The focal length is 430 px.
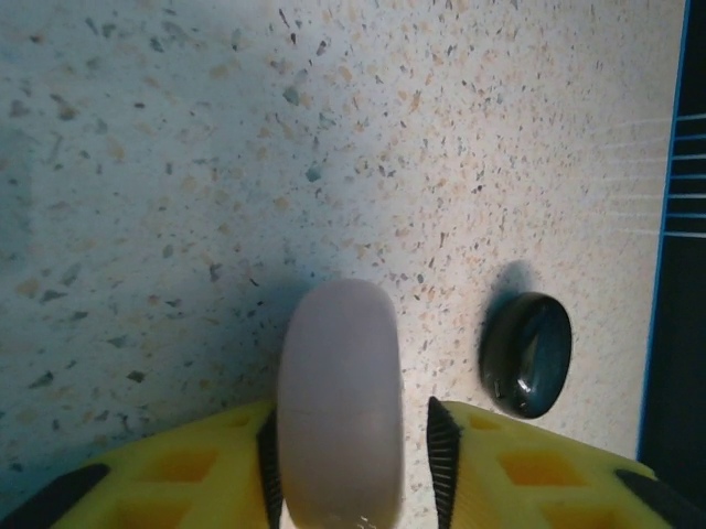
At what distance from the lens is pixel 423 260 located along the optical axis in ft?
0.43

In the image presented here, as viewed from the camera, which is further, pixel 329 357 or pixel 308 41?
pixel 308 41

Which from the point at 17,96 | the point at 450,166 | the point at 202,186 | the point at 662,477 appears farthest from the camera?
the point at 662,477

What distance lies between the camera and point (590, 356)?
0.871 ft

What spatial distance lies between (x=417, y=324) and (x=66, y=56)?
0.11 metres

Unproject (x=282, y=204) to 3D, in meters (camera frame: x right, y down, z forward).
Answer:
(-0.015, -0.013, 0.093)

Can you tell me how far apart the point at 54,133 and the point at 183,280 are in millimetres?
31

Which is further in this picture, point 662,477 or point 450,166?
point 662,477

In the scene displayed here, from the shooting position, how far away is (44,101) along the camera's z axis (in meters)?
0.06

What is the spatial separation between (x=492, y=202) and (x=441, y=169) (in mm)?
35

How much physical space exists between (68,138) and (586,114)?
0.747ft

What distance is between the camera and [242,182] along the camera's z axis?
0.09m

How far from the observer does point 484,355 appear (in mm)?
161

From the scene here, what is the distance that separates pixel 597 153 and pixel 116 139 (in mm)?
241

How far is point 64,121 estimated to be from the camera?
6.4 cm

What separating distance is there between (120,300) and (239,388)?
0.103ft

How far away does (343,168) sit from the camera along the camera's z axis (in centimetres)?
10.4

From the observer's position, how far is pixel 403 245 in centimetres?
12.4

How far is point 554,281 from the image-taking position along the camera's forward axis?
208mm

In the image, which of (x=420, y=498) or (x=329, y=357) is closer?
(x=329, y=357)

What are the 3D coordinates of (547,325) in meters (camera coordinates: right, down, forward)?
(0.072, 0.023, 0.157)

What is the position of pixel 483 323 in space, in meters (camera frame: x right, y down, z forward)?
(0.049, 0.023, 0.162)

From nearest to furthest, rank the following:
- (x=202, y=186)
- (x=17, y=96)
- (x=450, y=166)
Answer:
1. (x=17, y=96)
2. (x=202, y=186)
3. (x=450, y=166)
